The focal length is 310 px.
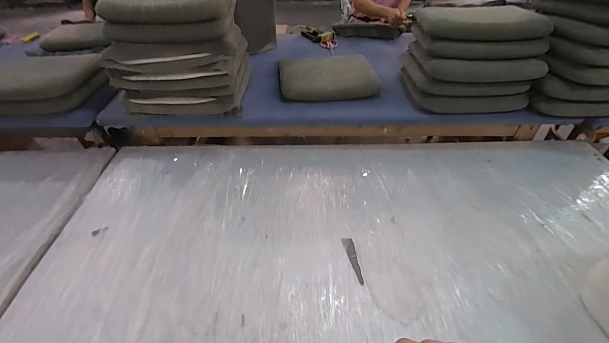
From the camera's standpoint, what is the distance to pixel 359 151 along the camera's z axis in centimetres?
128.9

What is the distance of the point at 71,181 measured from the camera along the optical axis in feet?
3.871

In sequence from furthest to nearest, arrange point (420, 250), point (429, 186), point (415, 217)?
point (429, 186)
point (415, 217)
point (420, 250)

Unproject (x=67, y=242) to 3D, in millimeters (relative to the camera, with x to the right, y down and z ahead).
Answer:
(-757, 225, 988)

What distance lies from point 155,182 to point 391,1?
1.861 metres

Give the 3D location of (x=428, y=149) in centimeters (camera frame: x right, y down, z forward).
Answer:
(51.0, -8.9, 127.0)

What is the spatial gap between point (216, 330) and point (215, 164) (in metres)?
0.641

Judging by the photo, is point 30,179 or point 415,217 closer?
point 415,217

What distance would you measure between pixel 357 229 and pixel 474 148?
2.296ft

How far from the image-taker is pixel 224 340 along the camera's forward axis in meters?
0.771

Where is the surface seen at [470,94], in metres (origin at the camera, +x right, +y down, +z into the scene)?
(0.663, -0.306, 1.234)

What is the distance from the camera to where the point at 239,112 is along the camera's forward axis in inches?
49.67

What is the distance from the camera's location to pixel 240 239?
3.242 feet

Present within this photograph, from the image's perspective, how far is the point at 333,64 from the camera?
4.701 feet

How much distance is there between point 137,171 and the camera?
1.231m

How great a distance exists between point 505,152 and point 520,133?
12.6 centimetres

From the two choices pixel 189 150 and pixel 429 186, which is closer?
pixel 429 186

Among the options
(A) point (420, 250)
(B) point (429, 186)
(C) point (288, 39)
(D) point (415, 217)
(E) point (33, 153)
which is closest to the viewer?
(A) point (420, 250)

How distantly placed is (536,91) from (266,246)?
3.928 ft

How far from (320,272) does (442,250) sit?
1.255 feet

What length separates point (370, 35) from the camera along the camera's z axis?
1.846 metres

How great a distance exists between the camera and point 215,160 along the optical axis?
125.9 centimetres

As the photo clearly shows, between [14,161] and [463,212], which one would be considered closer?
[463,212]
